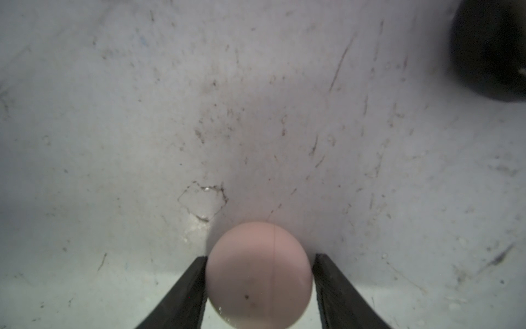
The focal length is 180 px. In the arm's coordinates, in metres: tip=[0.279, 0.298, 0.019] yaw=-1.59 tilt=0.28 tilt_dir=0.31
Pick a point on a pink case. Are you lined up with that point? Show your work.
Pink case: at (259, 273)
Going straight down, the gripper lands at: (260, 265)
Gap right in the picture ≈ 0.001 m
Gap up in the picture ≈ 0.011 m, ignoring height (the point only appears below the landing spot because of the viewpoint)
Picture right, in the arm's axes = (cos(yaw), sin(yaw)) = (cos(-1.59), sin(-1.59)) = (-0.019, -1.000)
Picture up, in the arm's axes = (-sin(yaw), cos(yaw)) = (1.000, -0.019)
Move = gap right × picture right + gap up × picture up = 0.001 × (-0.019, -1.000) + 0.011 × (1.000, -0.019) = (0.011, -0.001) m
Goal = tip + move = (0.279, 0.298) + (0.011, -0.001) = (0.290, 0.297) m
Distance to move = √(0.011² + (-0.001)²) = 0.011 m
Lined up (within 0.02 m)? 0.011 < 0.02, so yes
